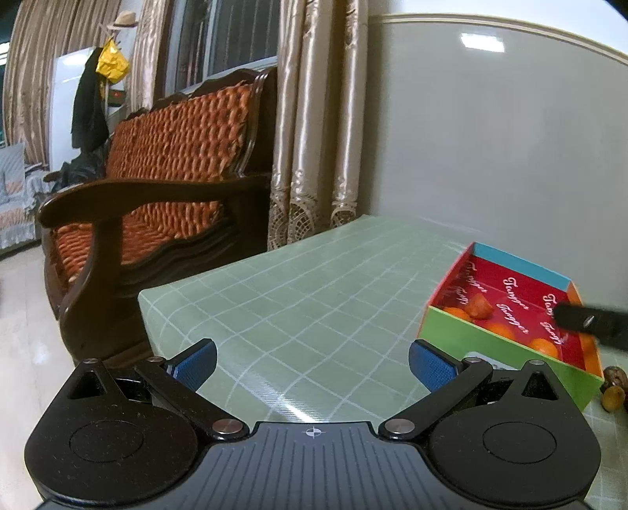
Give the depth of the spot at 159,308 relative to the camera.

Around 0.27 metres.

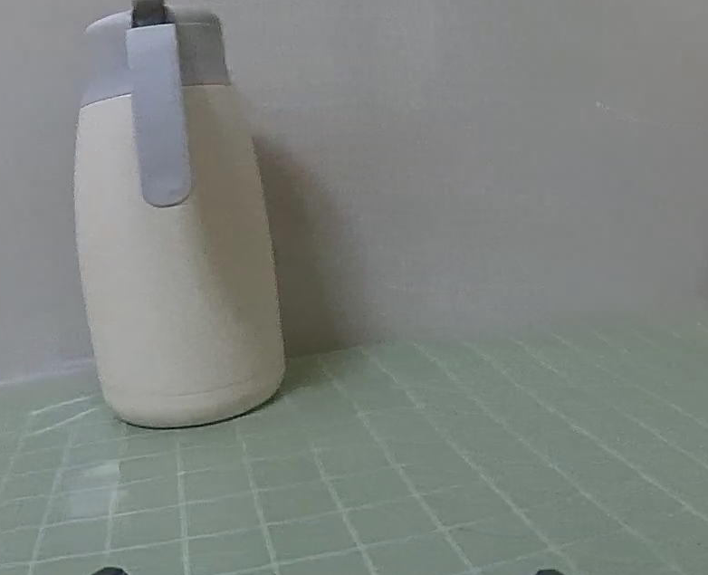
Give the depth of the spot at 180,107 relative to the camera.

Around 0.33 metres.

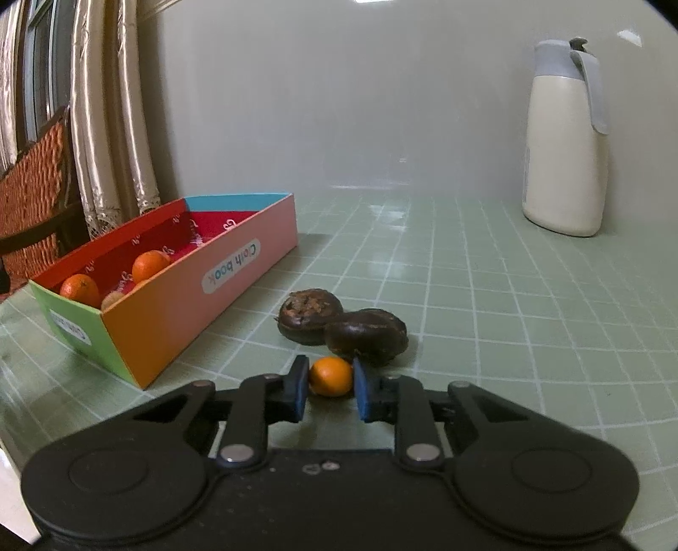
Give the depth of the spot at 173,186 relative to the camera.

Around 0.67 metres.

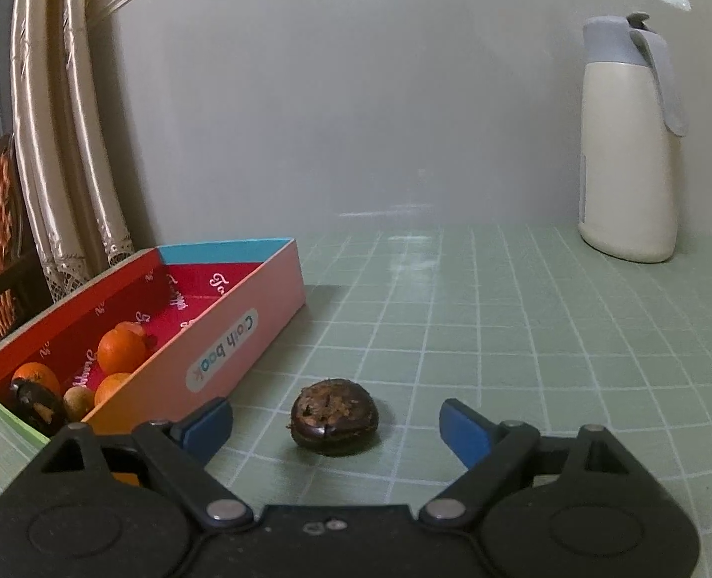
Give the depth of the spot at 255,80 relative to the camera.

Around 0.48 metres.

